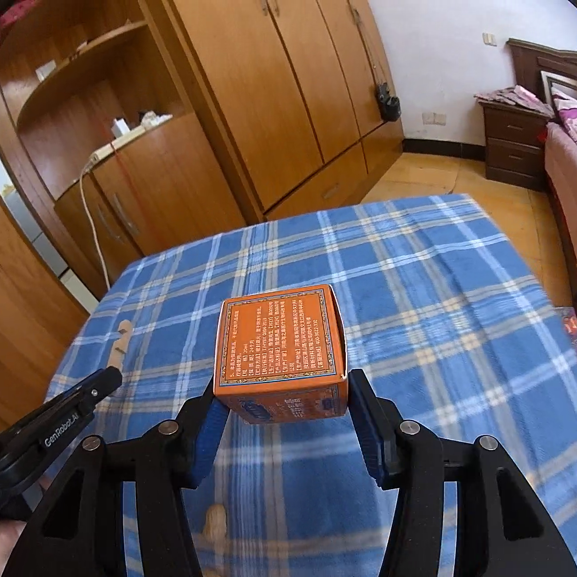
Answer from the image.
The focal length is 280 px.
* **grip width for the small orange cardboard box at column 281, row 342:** 4.9 centimeters
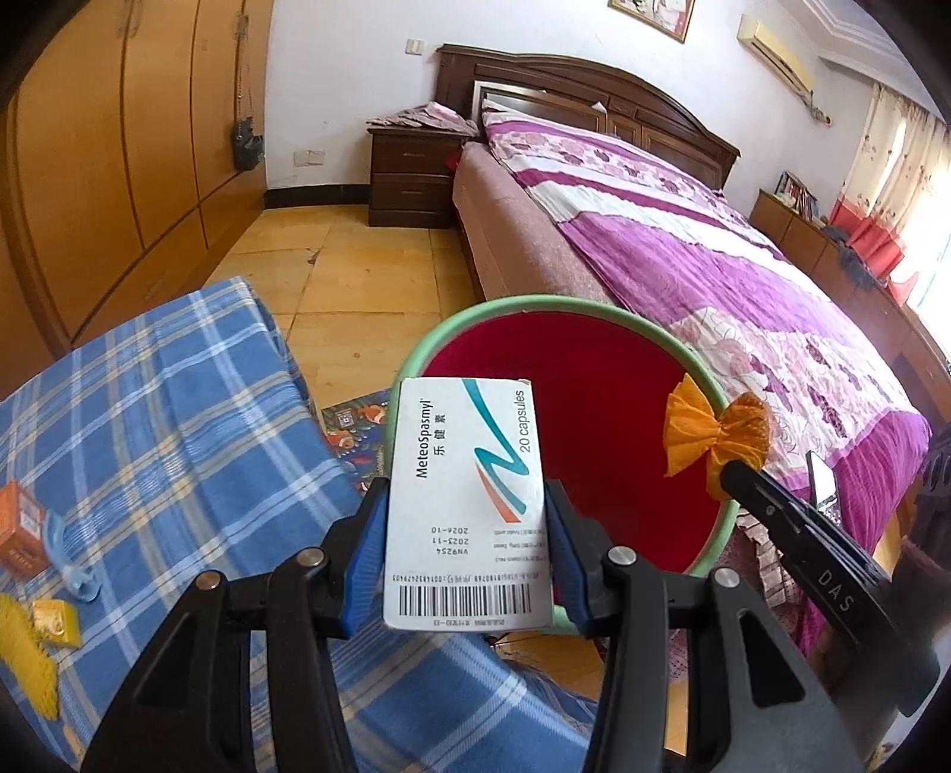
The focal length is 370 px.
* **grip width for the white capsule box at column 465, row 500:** 4.7 centimeters
